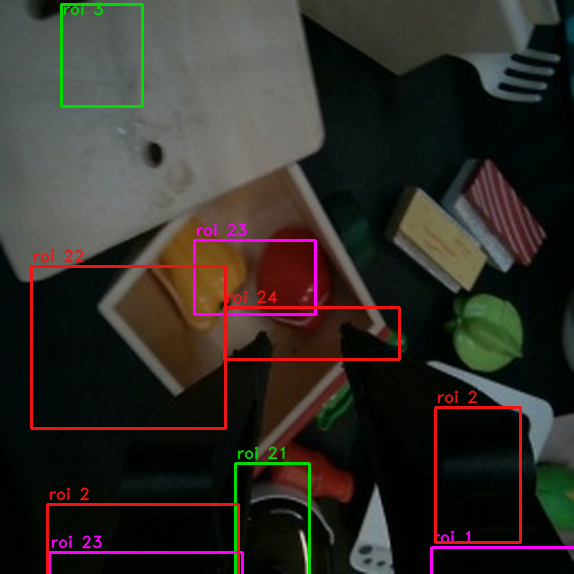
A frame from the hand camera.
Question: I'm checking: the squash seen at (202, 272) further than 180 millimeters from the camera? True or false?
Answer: True.

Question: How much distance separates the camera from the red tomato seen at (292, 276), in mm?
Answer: 236 millimeters.

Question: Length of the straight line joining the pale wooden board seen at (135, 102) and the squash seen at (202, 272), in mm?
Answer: 96 millimeters.

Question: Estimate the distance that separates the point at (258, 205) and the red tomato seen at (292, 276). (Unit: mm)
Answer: 55 millimeters.

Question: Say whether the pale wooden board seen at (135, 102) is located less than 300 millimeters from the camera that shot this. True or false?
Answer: True.

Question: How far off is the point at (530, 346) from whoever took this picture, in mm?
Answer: 325 millimeters.

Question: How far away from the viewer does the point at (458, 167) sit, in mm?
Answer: 281 millimeters.

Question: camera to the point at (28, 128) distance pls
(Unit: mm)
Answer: 146 millimeters.

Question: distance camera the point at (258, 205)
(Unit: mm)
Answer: 264 millimeters.

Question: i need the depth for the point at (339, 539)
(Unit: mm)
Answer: 345 millimeters.

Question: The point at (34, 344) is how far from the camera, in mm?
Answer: 265 millimeters.

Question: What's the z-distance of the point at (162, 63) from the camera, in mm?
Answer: 149 millimeters.

